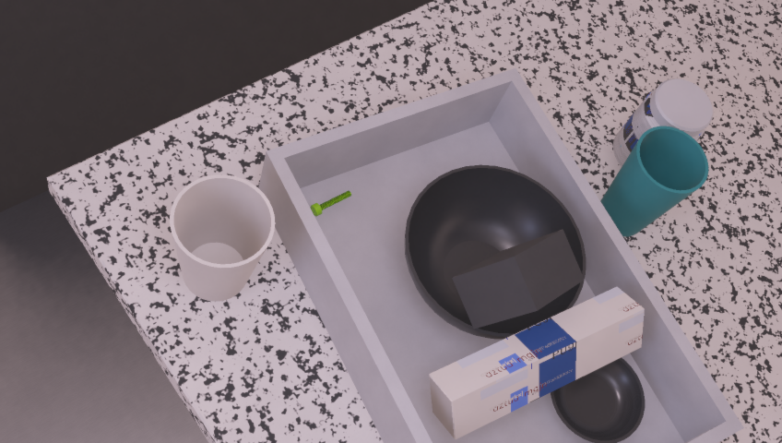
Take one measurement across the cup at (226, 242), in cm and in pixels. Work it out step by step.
True size ≈ 10.3 cm
Edges: (210, 175), (239, 291)
Size in pixels = √((239 − 210)² + (291 − 175)²) = 120 px
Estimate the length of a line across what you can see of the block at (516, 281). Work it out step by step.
True size ≈ 10.0 cm
Edges: (464, 304), (573, 257)
Size in pixels = √((573 − 464)² + (304 − 257)²) = 119 px
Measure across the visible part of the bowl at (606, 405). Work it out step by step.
True size ≈ 7.7 cm
Edges: (567, 426), (642, 388)
Size in pixels = √((642 − 567)² + (426 − 388)²) = 84 px
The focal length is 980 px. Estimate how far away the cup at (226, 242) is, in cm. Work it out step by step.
Distance = focal length × true size / size in pixels = 980 × 10.3 / 120 = 84.1 cm
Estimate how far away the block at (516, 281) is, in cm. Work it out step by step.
Distance = focal length × true size / size in pixels = 980 × 10.0 / 119 = 82.4 cm
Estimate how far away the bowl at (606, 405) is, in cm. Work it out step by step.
Distance = focal length × true size / size in pixels = 980 × 7.7 / 84 = 89.8 cm
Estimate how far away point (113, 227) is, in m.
0.847
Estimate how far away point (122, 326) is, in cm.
154.0
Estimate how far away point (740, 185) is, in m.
1.019
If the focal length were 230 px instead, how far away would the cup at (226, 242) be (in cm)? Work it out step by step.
Distance = focal length × true size / size in pixels = 230 × 10.3 / 120 = 19.7 cm
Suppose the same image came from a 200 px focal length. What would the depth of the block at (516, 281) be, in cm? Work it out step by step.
Distance = focal length × true size / size in pixels = 200 × 10.0 / 119 = 16.8 cm
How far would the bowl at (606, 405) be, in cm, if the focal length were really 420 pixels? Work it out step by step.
Distance = focal length × true size / size in pixels = 420 × 7.7 / 84 = 38.5 cm
